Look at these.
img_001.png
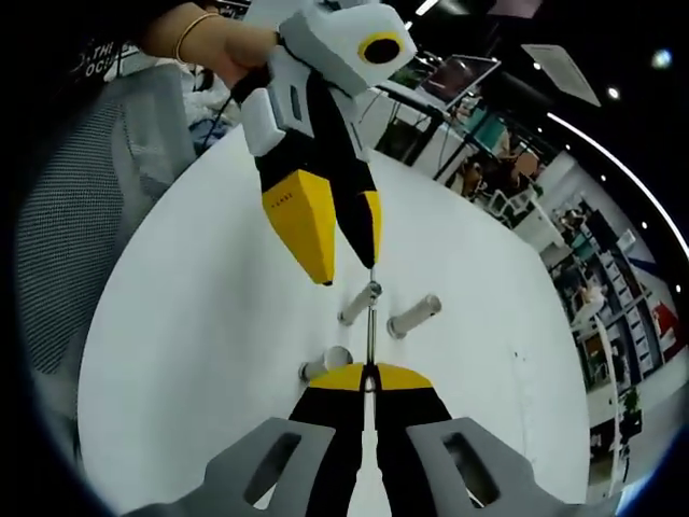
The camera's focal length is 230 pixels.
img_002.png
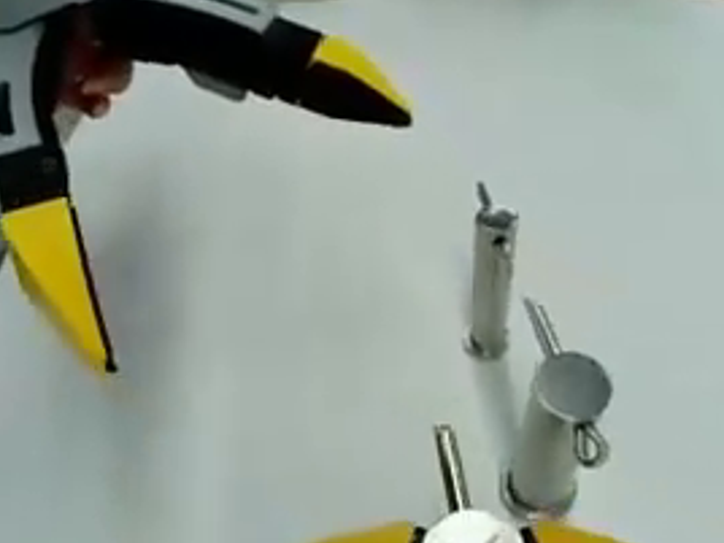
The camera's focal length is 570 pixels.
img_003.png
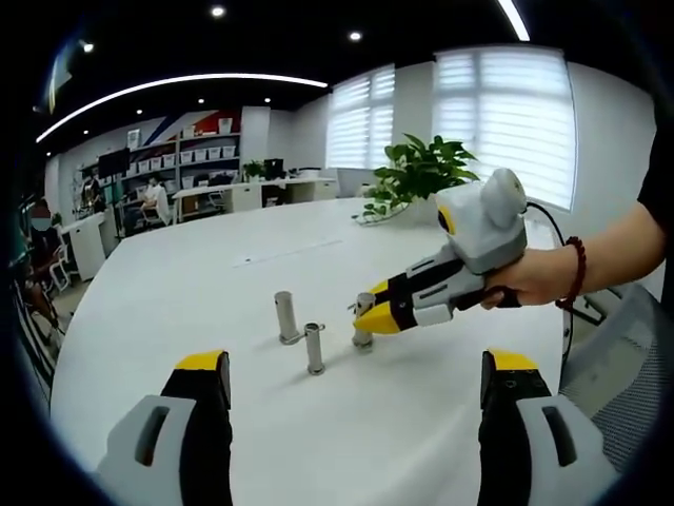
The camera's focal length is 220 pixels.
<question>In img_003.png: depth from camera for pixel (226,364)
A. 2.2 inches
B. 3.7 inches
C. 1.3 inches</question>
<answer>B</answer>
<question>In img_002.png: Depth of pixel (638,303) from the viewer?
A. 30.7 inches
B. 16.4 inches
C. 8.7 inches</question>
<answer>C</answer>
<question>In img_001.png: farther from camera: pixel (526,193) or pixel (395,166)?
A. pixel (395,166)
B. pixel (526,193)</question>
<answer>B</answer>
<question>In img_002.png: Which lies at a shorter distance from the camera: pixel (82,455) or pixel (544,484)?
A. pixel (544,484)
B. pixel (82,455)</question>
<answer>A</answer>
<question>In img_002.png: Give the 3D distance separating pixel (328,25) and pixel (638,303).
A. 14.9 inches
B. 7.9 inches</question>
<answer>A</answer>
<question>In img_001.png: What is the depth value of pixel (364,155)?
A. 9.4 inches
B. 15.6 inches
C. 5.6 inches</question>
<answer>C</answer>
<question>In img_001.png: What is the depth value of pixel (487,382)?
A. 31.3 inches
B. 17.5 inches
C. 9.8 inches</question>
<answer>C</answer>
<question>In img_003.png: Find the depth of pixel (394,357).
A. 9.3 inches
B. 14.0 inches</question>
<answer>A</answer>
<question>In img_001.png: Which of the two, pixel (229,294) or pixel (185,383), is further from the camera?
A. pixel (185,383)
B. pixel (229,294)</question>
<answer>B</answer>
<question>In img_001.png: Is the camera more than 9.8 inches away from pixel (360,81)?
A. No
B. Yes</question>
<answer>A</answer>
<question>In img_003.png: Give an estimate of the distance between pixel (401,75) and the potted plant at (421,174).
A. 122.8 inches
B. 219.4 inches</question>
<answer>A</answer>
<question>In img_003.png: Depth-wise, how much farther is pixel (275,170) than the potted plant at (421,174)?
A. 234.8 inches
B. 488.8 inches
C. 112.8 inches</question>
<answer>C</answer>
